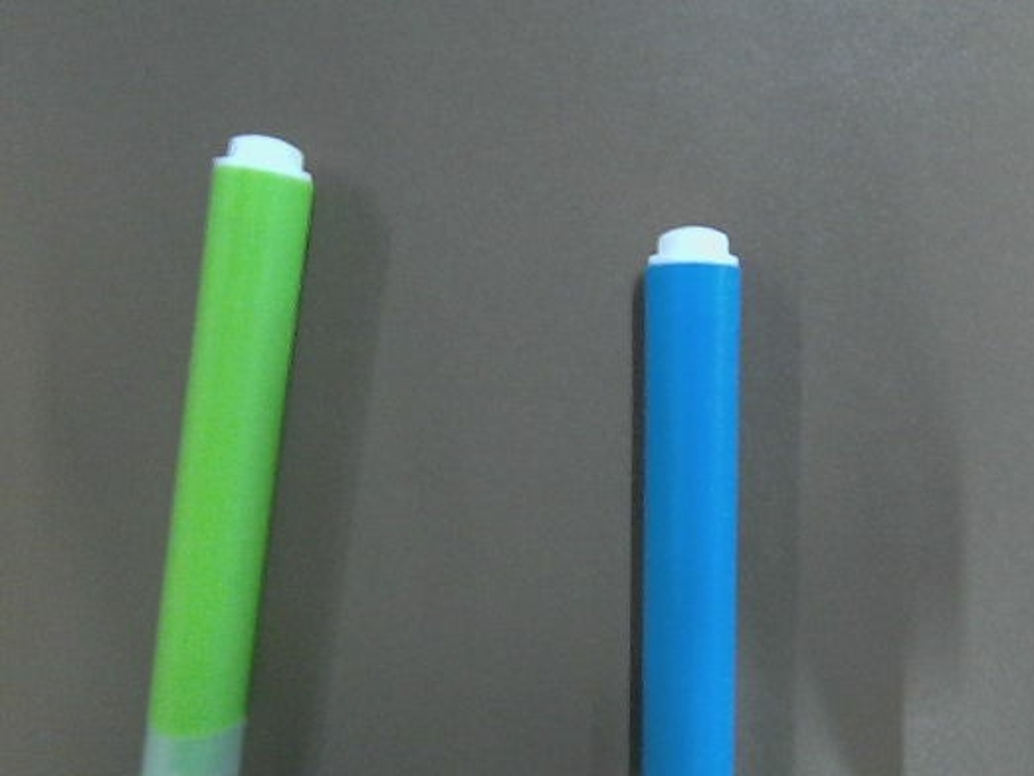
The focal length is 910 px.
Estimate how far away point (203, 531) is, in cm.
14.5
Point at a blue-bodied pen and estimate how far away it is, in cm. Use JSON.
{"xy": [688, 527], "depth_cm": 14.7}
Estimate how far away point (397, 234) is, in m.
0.159
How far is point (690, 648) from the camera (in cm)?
14.7
